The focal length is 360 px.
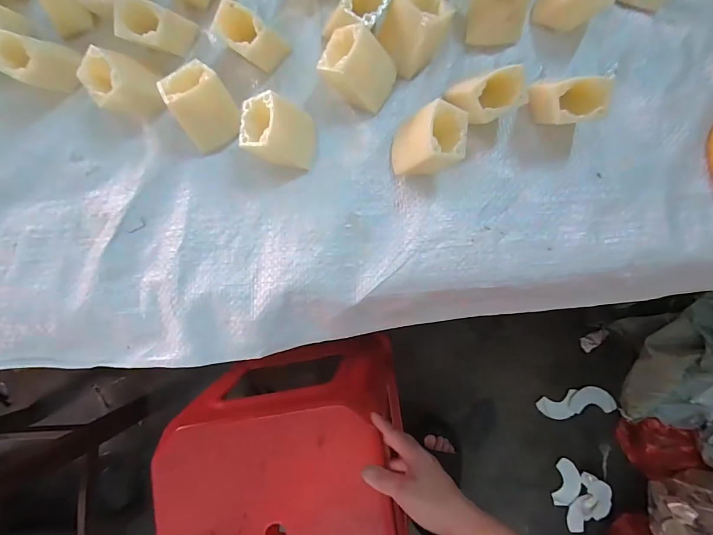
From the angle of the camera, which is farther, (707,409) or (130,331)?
(707,409)

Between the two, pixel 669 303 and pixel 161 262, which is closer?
pixel 161 262

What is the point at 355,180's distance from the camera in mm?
243

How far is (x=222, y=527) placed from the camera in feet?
1.49

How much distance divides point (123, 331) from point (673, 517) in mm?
1025

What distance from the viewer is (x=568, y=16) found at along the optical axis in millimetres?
242

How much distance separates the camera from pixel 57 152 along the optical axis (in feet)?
0.83

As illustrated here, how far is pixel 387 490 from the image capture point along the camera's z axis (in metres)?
0.35

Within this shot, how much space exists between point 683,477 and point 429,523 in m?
0.81

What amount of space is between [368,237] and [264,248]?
2.78 inches

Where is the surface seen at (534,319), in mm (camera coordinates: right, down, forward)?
(452, 131, 912)

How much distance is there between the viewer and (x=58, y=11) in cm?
25.0

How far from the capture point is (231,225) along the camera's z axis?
0.805ft

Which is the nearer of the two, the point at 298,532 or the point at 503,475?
the point at 298,532

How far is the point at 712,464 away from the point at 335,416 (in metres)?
0.83

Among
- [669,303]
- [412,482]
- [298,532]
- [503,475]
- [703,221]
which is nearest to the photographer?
[703,221]

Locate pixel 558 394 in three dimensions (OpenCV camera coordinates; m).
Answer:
(0.505, 0.317, 0.900)

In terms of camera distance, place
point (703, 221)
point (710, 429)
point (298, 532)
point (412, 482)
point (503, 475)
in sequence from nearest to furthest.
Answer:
point (703, 221)
point (412, 482)
point (298, 532)
point (710, 429)
point (503, 475)

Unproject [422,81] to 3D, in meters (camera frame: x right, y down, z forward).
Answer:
(0.047, -0.130, 0.252)

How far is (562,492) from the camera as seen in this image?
2.879ft

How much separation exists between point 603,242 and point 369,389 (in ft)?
1.20

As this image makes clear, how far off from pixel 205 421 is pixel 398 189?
398 mm

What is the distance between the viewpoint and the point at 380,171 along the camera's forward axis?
0.24 meters
